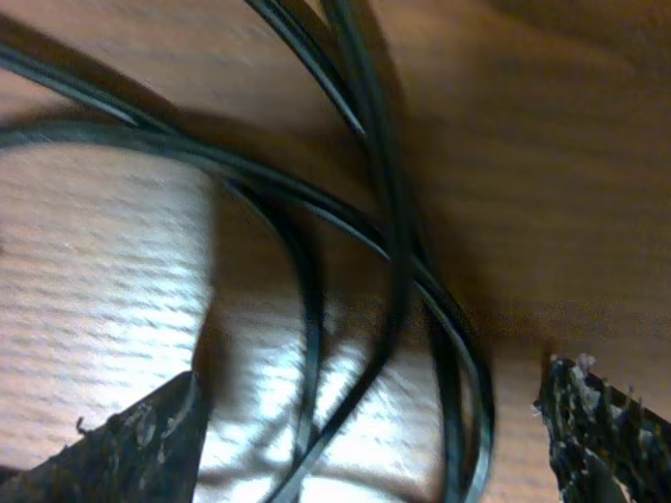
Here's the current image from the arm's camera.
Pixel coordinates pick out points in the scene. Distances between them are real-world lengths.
Question: dist pixel 294,67 to pixel 326,200?
Answer: ~2.5 cm

Question: Determine whether pixel 326,200 is positioned at a distance of less than 4 cm from the camera. Reply YES or NO.
Answer: NO

Question: Between pixel 537,436 and pixel 467,277, how far is it?
Answer: ~4.2 cm

Question: Distance of pixel 316,440 from the lens?
Answer: ~10.2 cm

